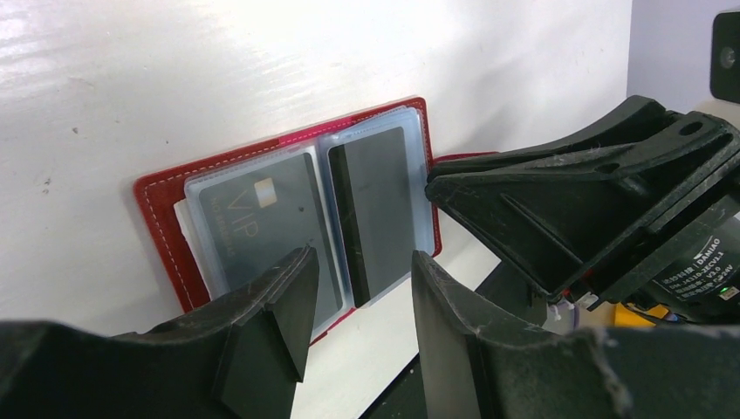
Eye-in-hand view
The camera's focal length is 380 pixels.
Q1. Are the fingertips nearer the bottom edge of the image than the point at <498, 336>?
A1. No

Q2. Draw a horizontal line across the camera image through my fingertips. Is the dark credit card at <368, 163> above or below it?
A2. Above

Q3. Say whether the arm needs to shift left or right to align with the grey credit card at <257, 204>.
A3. Left

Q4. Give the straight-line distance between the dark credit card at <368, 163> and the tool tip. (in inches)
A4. 2.3 in

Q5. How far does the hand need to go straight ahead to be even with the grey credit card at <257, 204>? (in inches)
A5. 0.7 in

